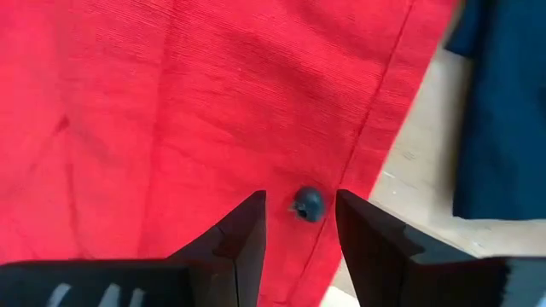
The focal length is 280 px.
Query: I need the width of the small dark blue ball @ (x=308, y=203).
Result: about 15 millimeters
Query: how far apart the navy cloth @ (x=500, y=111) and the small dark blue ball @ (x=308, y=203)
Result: about 82 millimeters
